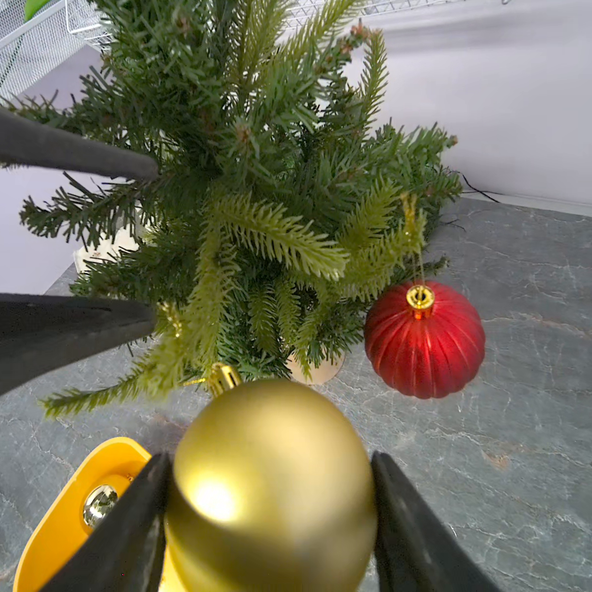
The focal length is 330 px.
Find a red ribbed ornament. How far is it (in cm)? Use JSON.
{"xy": [425, 341], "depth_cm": 14.9}
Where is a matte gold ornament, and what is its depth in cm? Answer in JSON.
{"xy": [269, 492], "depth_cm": 7.1}
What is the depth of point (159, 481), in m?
0.083
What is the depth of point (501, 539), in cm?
27.1
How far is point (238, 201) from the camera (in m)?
0.162
